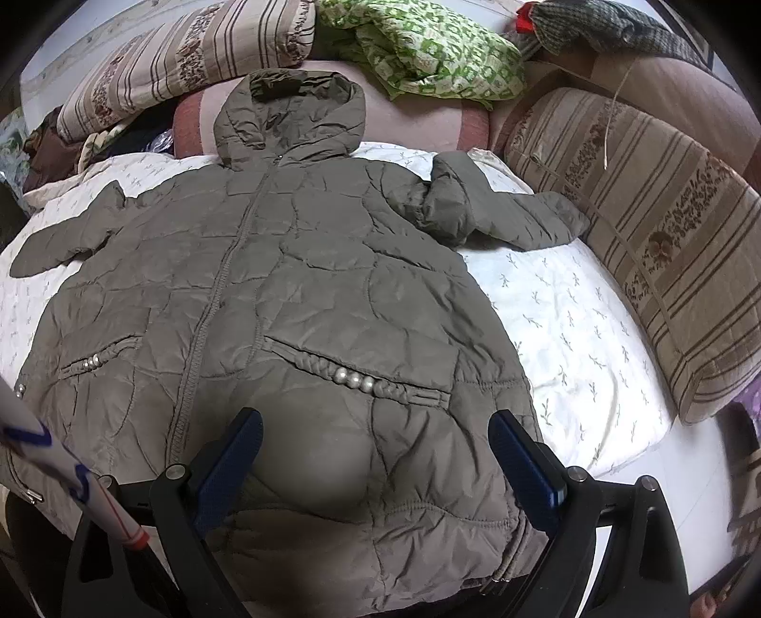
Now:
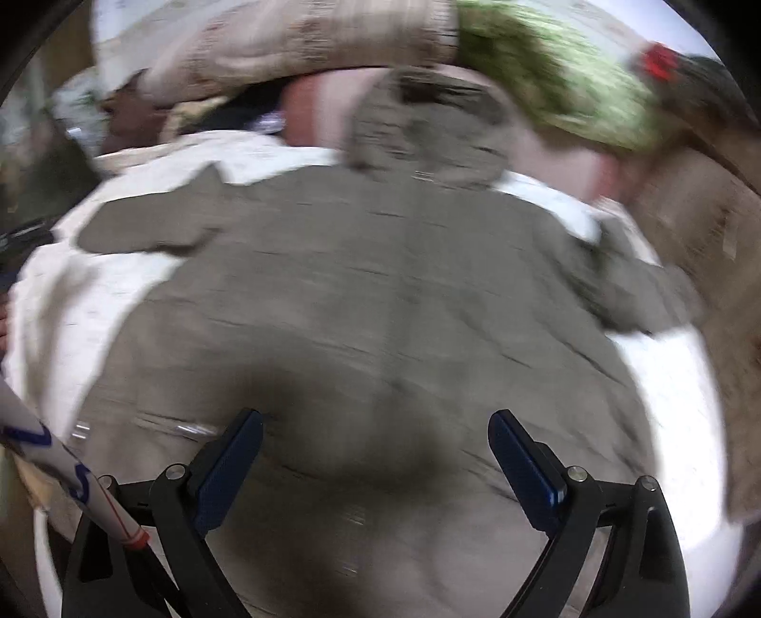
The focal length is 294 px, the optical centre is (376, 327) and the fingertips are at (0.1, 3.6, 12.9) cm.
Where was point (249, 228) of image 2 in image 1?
[136, 225]
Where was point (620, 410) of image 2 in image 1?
[449, 299]
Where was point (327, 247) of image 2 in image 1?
[190, 226]
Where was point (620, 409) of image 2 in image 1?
[449, 298]
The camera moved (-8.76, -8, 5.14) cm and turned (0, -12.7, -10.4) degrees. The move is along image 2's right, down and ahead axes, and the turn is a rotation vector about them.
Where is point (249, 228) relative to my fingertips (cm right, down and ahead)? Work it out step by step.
Same point in image 1: (136, 225)
Lens distortion: too large to triangulate
Estimated depth ≈ 29.6 cm
Right of the camera ≈ -14.4 cm
Down from the camera ≈ -11.2 cm
Offset = (right, down, depth) − fingertips = (-14.4, -11.2, 29.6) − (0.1, 3.6, 12.9) = (-14.5, -14.8, 16.7) cm
If I closed now, would that point be between the fingertips? no
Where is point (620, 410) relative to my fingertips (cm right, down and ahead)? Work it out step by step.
Same point in image 1: (449, 299)
Lens distortion: too large to triangulate
Estimated depth ≈ 17.0 cm
Right of the camera ≈ 20.0 cm
Down from the camera ≈ 6.7 cm
Offset = (right, down, depth) − fingertips = (20.0, 6.7, 17.0) − (0.1, 3.6, 12.9) = (19.9, 3.1, 4.1) cm
If I closed now, would that point be between the fingertips? no
